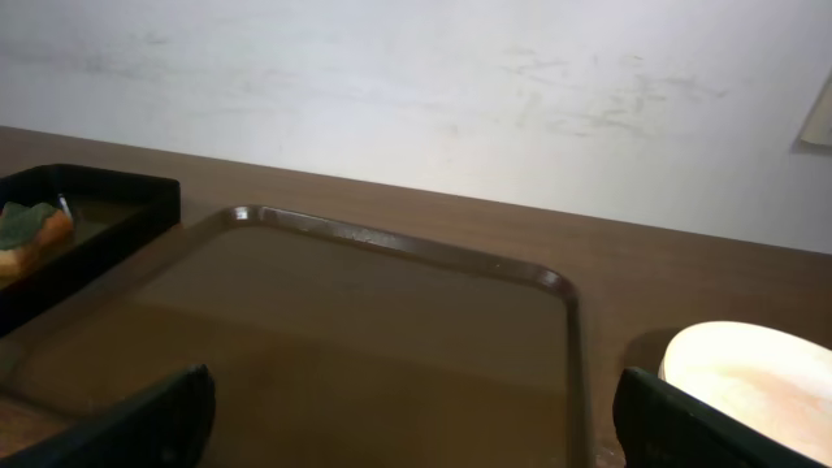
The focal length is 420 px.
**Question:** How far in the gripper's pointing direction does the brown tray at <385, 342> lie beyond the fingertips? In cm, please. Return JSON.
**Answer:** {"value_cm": 20.4}

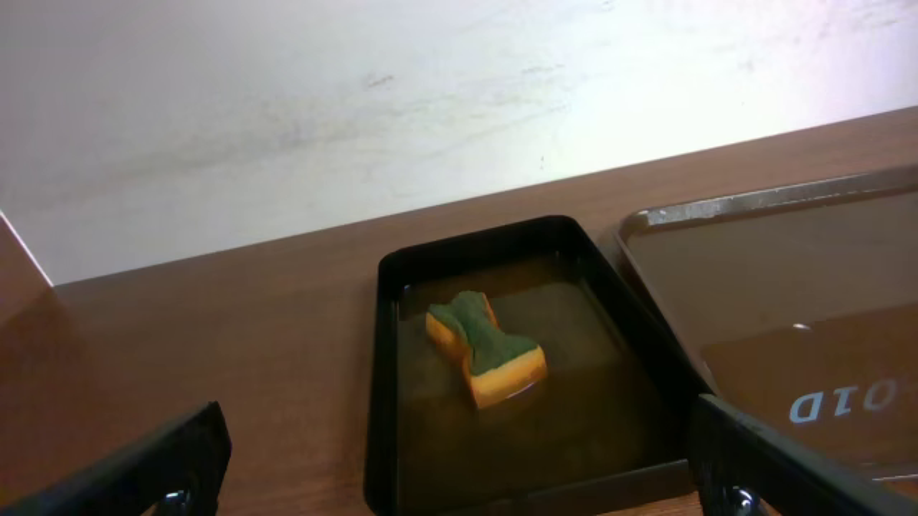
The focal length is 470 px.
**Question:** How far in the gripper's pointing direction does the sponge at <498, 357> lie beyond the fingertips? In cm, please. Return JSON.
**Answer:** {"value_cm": 18.5}

